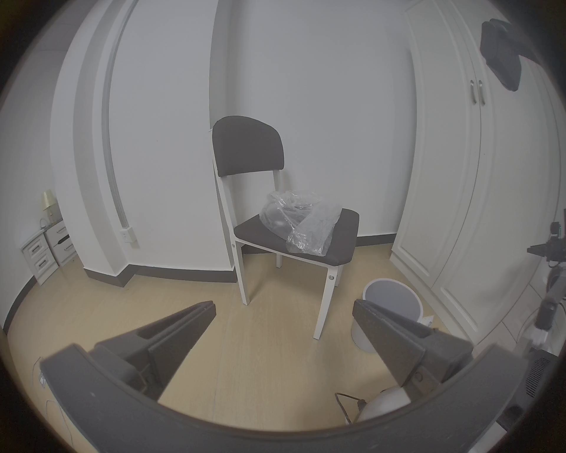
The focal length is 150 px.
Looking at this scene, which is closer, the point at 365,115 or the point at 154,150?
the point at 154,150

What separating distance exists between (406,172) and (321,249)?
3.625 feet

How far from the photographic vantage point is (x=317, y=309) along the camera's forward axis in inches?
26.44

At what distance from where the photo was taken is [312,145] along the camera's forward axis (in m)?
0.813

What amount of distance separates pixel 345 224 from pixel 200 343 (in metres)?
0.749

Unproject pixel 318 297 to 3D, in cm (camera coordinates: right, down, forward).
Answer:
(19.1, 36.8, 73.5)

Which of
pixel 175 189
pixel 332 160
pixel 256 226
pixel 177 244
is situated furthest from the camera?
pixel 332 160

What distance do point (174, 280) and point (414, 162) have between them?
1.609 metres

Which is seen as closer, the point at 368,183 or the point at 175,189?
the point at 175,189

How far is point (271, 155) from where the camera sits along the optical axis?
2.001ft

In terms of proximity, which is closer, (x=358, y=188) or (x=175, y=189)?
(x=175, y=189)

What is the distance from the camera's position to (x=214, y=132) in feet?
1.240

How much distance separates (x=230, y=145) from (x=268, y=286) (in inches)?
27.87

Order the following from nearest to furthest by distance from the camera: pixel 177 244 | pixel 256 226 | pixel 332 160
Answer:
pixel 256 226, pixel 177 244, pixel 332 160

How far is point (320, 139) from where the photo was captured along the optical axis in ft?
2.619

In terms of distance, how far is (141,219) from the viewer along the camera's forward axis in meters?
0.644

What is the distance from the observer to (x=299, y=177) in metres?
0.891

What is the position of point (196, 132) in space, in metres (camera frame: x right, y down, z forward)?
(-0.346, -0.382, 0.506)

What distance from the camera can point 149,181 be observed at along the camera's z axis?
571mm

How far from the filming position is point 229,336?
540 millimetres

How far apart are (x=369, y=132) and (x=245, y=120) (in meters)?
0.782

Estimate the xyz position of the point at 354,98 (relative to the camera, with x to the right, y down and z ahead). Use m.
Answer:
(0.433, -0.767, 0.690)

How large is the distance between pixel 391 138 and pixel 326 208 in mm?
829
